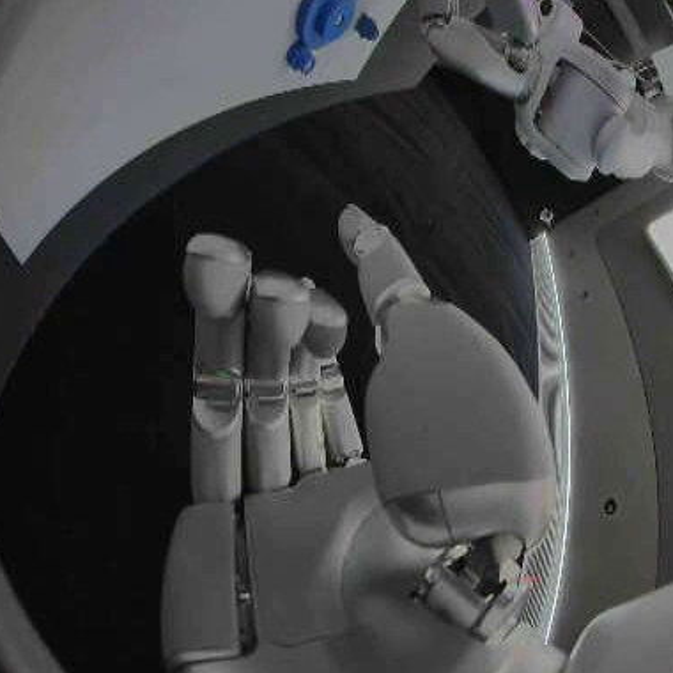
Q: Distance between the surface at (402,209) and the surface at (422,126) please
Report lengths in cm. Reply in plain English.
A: The distance is about 80.2 cm.
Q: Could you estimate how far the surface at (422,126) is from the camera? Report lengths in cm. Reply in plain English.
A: Looks like 134.7 cm.
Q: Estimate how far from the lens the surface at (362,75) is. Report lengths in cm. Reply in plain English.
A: I'd say 28.9 cm.
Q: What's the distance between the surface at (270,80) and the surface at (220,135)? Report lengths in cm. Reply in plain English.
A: About 6.2 cm apart.
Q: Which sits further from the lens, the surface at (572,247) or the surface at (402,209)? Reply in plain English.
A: The surface at (572,247) is further.
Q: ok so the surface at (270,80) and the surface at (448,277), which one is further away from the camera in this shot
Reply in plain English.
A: It's the surface at (448,277).
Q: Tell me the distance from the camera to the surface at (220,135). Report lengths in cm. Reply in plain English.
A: Depth: 18.6 cm.
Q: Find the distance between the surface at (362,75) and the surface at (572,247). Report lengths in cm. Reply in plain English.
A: My estimate is 244.7 cm.
